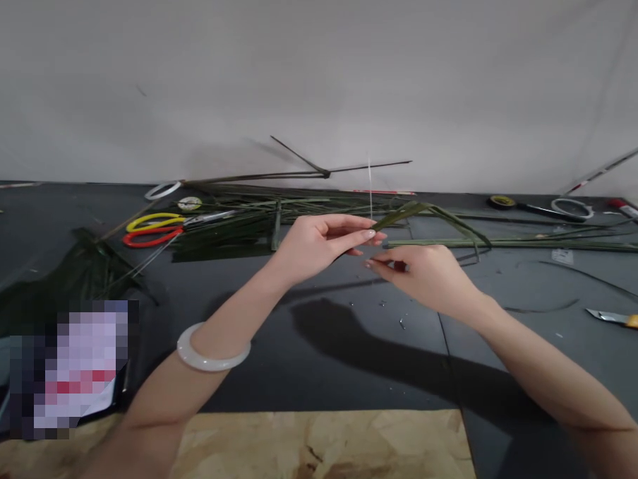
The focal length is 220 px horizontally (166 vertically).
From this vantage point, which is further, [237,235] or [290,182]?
[290,182]

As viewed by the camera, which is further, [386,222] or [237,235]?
[237,235]

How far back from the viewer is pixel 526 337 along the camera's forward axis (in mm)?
187

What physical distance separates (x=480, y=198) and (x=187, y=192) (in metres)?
0.741

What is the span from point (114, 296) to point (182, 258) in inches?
4.62

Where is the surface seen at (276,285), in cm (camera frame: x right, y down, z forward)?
(-3.7, 5.4, 19.9)

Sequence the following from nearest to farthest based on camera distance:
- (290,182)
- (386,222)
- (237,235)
(386,222), (237,235), (290,182)

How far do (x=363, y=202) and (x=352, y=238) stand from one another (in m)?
0.325

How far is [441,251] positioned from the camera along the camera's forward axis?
7.80 inches

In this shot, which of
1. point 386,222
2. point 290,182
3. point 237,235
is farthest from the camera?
point 290,182

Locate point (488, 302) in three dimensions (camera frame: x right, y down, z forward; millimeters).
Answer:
(155, 76, 192)

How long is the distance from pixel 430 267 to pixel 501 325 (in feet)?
0.307

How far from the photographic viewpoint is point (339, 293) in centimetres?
36.2

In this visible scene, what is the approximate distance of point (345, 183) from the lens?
21.92 inches

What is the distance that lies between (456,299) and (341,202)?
1.258 feet

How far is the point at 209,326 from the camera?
0.209m

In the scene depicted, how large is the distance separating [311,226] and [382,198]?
394mm

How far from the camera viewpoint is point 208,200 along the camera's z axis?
1.775 feet

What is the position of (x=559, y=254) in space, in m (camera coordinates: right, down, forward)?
(0.490, 0.040, 0.419)

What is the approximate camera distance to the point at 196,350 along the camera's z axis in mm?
207

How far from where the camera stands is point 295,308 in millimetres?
346

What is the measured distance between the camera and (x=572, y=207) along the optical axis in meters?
0.527
